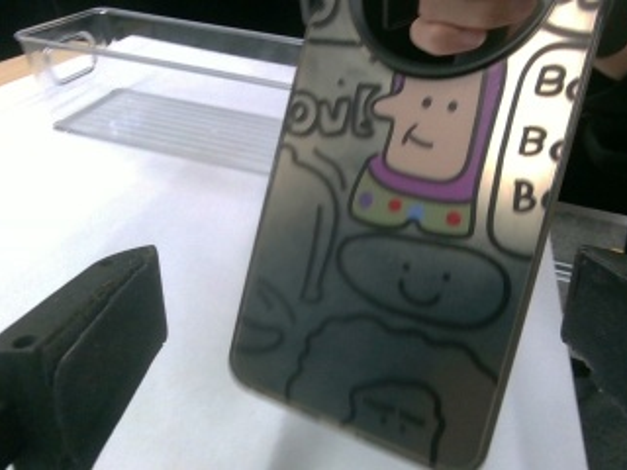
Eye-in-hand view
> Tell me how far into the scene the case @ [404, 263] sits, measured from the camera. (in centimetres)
10.0 centimetres
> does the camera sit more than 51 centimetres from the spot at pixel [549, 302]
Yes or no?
No
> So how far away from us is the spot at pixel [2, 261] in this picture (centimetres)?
23.8 centimetres
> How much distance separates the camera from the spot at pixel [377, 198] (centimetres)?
10.3 centimetres
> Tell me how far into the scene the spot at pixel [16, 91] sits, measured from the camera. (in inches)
15.4 inches
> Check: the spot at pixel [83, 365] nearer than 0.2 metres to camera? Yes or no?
Yes
